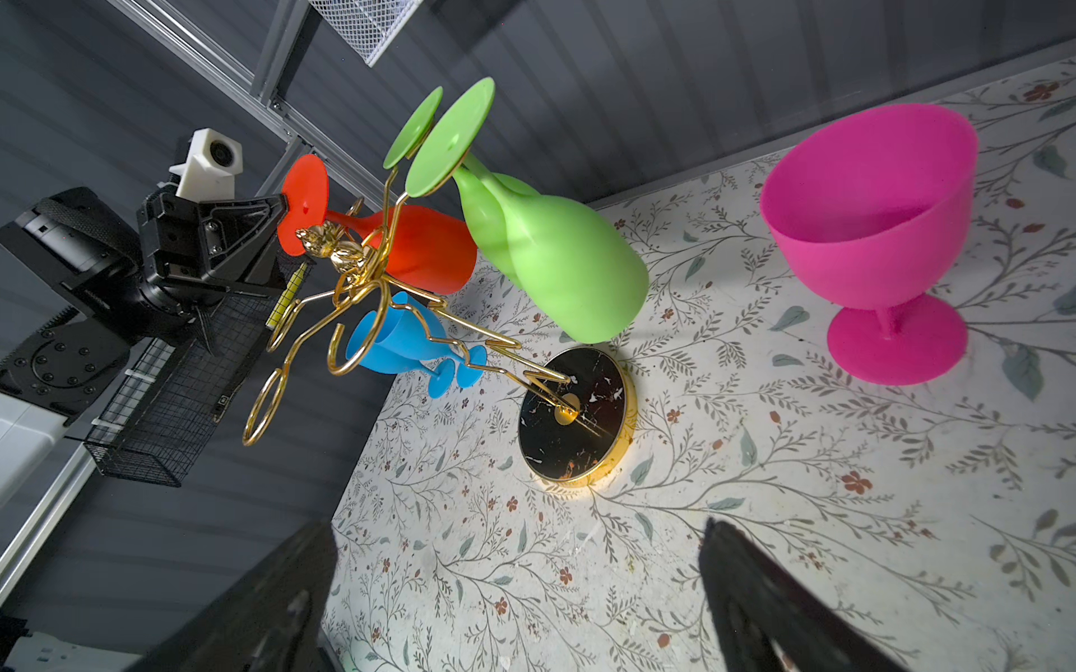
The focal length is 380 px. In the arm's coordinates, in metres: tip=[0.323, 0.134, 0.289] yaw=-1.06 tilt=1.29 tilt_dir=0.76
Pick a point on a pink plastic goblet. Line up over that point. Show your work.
Pink plastic goblet: at (868, 192)
Going straight down, the gripper lands at: (779, 632)
Error right in the picture: about 0.158 m
Error up in the picture: about 0.186 m
Picture right, in the arm's axes = (cos(yaw), sin(yaw)) = (cos(-1.06), sin(-1.06)) = (0.489, -0.872)
Picture up, in the arm's axes = (-sin(yaw), cos(yaw)) = (0.872, 0.489)
Move = error right * picture right + error up * picture up = 0.158 * (0.489, -0.872) + 0.186 * (0.872, 0.489) = (0.239, -0.047) m
Target = tip + move = (0.323, 0.134) + (0.239, -0.047) = (0.562, 0.087) m
Length of the move = sqrt(0.239^2 + (-0.047)^2) = 0.244 m
Lined up already (within 0.02 m)? 0.244 >= 0.02, so no
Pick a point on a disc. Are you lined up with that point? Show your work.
Disc: at (577, 451)
Going straight down, the gripper lands at: (779, 632)
Error right in the picture: about -0.129 m
Error up in the picture: about 0.152 m
Picture right, in the arm's axes = (cos(yaw), sin(yaw)) = (cos(-1.06), sin(-1.06)) = (0.489, -0.872)
Picture up, in the arm's axes = (-sin(yaw), cos(yaw)) = (0.872, 0.489)
Move = error right * picture right + error up * picture up = -0.129 * (0.489, -0.872) + 0.152 * (0.872, 0.489) = (0.069, 0.187) m
Target = tip + move = (0.323, 0.134) + (0.069, 0.187) = (0.392, 0.321) m
Length of the move = sqrt(0.069^2 + 0.187^2) = 0.199 m
Lined up (within 0.02 m)? 0.199 >= 0.02, so no
